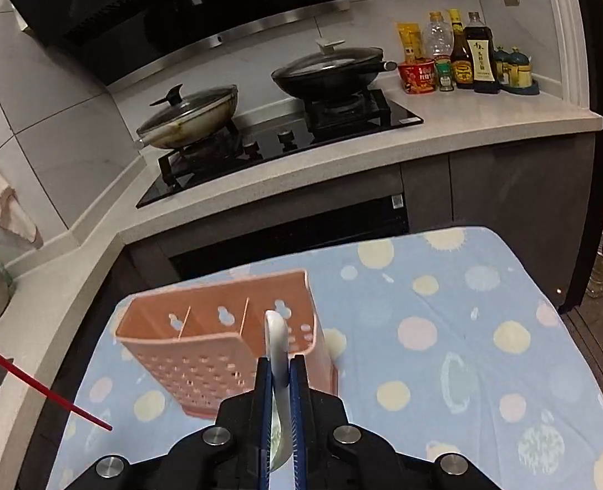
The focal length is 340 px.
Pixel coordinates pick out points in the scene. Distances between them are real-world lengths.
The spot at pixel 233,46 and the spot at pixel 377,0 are 21.1 inches apart.
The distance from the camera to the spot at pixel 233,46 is 41.5 inches.
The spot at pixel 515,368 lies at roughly 11.6 inches from the camera.
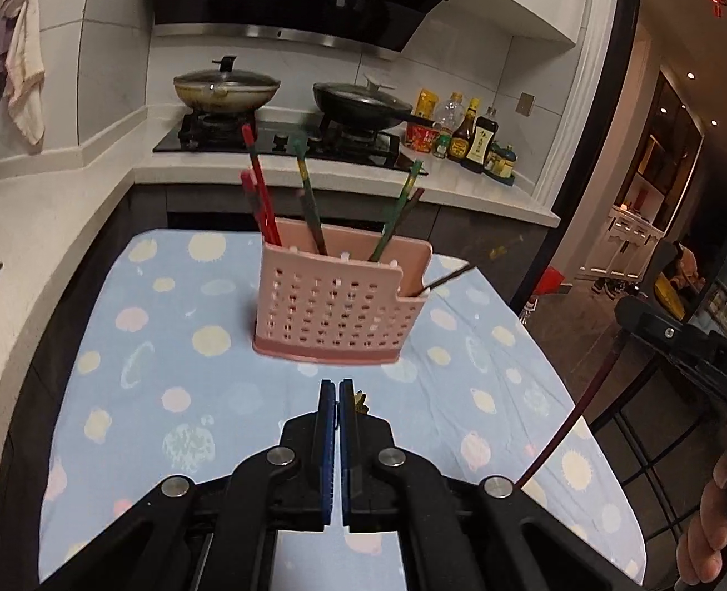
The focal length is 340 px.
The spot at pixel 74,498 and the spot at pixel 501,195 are 48.8 inches apart.
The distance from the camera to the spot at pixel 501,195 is 41.3 inches.
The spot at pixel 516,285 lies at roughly 49.9 inches from the camera.
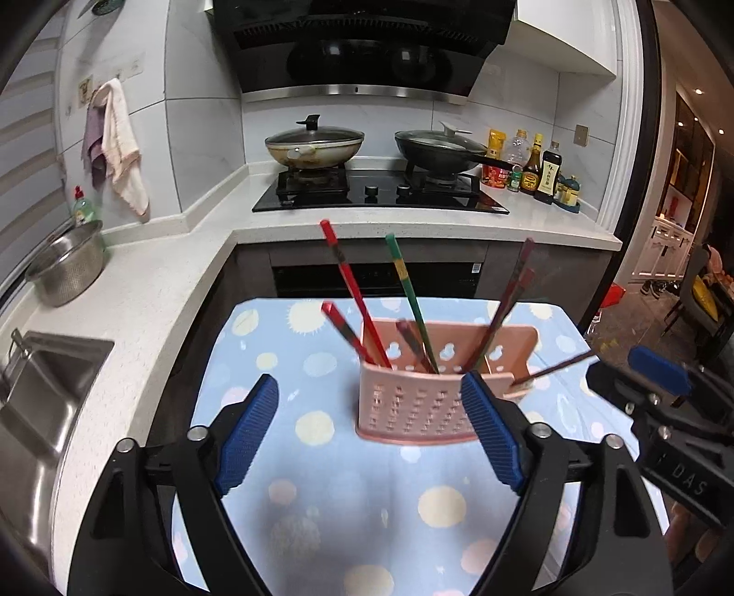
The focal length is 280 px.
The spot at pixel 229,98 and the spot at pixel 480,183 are 41.6 inches apart.
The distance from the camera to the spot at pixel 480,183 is 41.4 inches.
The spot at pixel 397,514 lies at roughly 9.2 inches from the camera.
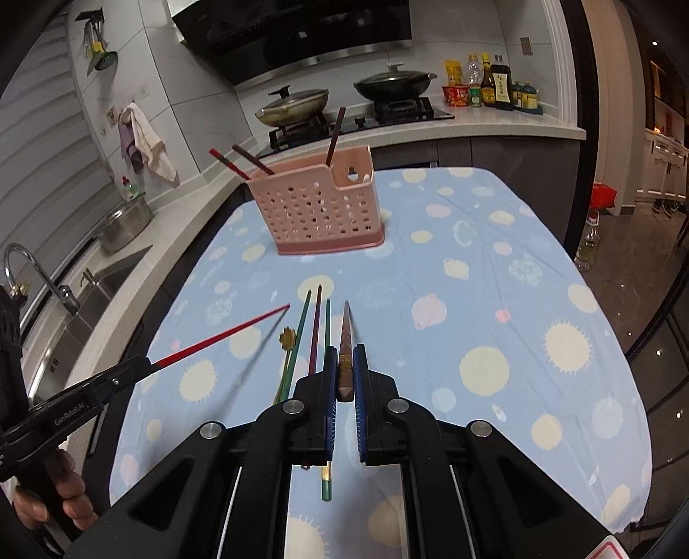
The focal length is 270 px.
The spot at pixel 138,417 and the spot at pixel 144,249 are 19.2 inches apart.
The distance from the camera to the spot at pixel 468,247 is 13.9 inches.
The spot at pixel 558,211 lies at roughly 32.6 inches from the camera.
